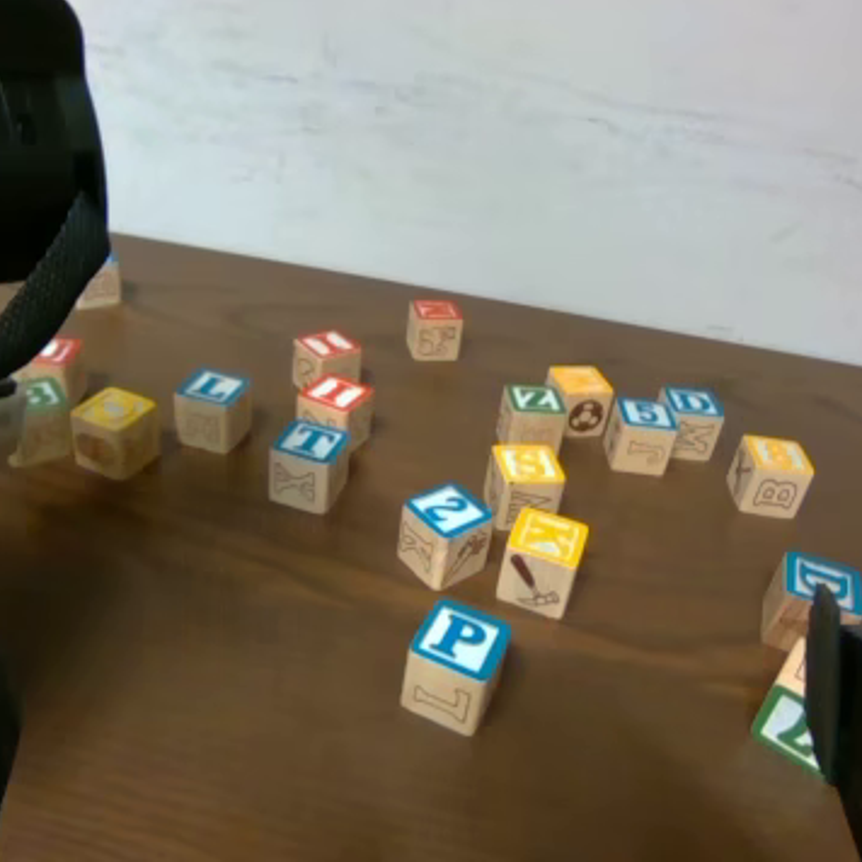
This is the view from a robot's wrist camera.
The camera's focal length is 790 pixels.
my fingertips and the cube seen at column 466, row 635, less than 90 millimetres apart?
nope
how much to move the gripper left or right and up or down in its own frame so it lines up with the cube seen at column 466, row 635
20 millimetres right, then 113 millimetres down
